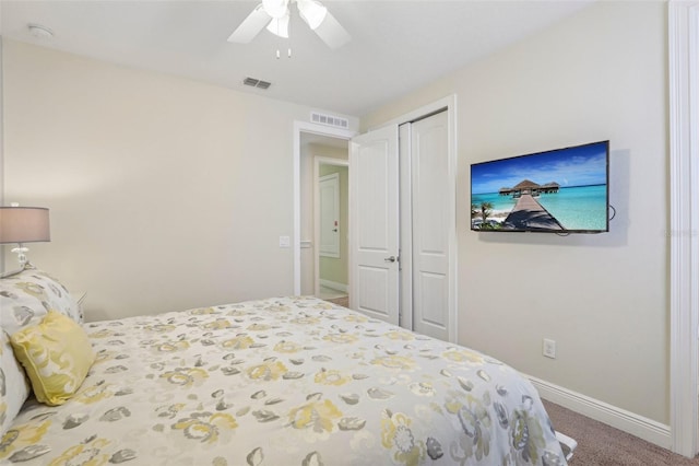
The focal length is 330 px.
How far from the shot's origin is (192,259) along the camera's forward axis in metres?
3.03

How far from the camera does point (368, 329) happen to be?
1.69 meters

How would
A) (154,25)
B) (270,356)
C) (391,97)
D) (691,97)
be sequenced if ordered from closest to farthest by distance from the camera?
(270,356) < (691,97) < (154,25) < (391,97)

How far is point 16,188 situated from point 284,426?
2.76 meters

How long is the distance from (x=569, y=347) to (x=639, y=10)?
206 cm

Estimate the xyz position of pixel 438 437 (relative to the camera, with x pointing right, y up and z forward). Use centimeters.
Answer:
(26, -58, 94)

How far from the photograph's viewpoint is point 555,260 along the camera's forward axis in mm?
2256

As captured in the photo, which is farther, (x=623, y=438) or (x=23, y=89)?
(x=23, y=89)

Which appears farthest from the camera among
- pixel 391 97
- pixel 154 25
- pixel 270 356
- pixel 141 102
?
pixel 391 97

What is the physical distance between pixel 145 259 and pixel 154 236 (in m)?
0.21

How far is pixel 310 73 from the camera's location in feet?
9.54

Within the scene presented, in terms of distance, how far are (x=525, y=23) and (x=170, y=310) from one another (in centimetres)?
357

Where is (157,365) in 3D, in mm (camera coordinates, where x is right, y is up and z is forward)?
(-737, -510, 1262)

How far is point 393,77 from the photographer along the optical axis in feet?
9.89

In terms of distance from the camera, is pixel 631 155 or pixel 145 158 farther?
pixel 145 158

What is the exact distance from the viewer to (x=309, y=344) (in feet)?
4.86

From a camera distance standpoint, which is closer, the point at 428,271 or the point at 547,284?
the point at 547,284

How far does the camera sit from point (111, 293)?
2656 millimetres

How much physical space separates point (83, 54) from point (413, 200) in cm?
305

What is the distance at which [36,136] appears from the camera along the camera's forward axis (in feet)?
7.89

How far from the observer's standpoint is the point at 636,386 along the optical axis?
190cm

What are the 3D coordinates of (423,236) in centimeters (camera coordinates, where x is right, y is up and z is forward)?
(75, -4, 333)

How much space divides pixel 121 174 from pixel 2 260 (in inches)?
37.8
